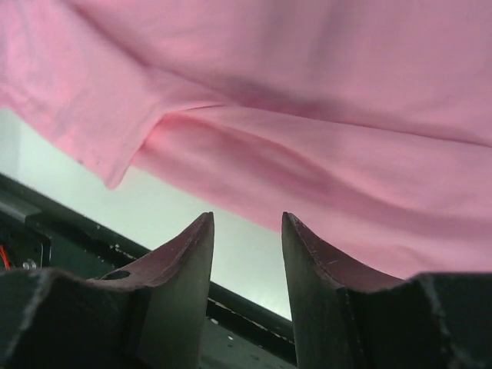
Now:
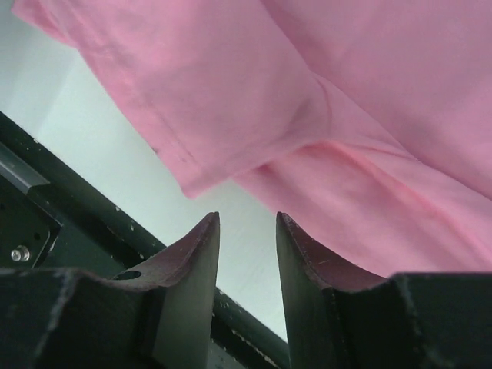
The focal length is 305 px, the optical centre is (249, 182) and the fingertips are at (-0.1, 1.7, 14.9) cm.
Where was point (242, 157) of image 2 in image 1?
[128, 147]
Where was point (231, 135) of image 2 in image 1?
[116, 133]
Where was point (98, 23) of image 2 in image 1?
[19, 87]
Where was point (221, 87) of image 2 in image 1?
[99, 101]
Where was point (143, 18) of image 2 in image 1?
[41, 72]
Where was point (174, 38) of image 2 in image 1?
[62, 79]
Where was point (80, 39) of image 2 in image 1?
[11, 102]
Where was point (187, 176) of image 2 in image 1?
[104, 174]
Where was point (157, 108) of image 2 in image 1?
[69, 132]
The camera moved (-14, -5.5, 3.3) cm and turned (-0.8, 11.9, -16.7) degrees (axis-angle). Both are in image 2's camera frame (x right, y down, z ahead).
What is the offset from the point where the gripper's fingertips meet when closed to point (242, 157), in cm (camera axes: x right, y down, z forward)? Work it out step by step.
Same point in image 1: (128, 147)
Lens distortion: small
Without the rotation = (128, 147) rotated by (0.8, -11.9, 16.7) degrees = (66, 92)
Disparity in x = 66 - 242 = -176 px
Pixels from centre = 66 - 249 = -183 px
Depth = (focal length * move right - pixels from centre * move ahead) / disparity = (305 * (-14) - (-183) * 3.3) / (-176) = (-4270 - (-603.9)) / (-176) = -3666.1 / (-176) = 20.8 cm
Right of the camera = (x - centre x) * depth / focal length = (242 - 249) * 20.8 / 305 = -0.5 cm
Down from the camera = (y - centre y) * depth / focal length = (157 - 182) * 20.8 / 305 = -1.7 cm
From the fingertips = (right, down, depth) - fingertips = (-0.5, -1.7, 20.8) - (-0.1, 1.7, 14.9) = (-0.4, -3.4, 5.9) cm
Between the fingers? no
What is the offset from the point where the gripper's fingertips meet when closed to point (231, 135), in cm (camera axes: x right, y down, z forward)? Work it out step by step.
Same point in image 1: (116, 133)
Lens distortion: small
Without the rotation = (116, 133) rotated by (0.8, -11.9, 16.7) degrees = (56, 72)
Disparity in x = 56 - 231 = -175 px
Pixels from centre = 56 - 249 = -193 px
Depth = (focal length * move right - pixels from centre * move ahead) / disparity = (305 * (-14) - (-193) * 3.3) / (-175) = (-4270 - (-636.9)) / (-175) = -3633.1 / (-175) = 20.8 cm
Right of the camera = (x - centre x) * depth / focal length = (231 - 249) * 20.8 / 305 = -1.2 cm
Down from the camera = (y - centre y) * depth / focal length = (135 - 182) * 20.8 / 305 = -3.2 cm
From the fingertips = (right, down, depth) - fingertips = (-1.2, -3.2, 20.8) - (-0.1, 1.7, 14.9) = (-1.1, -4.9, 5.9) cm
Between the fingers? no
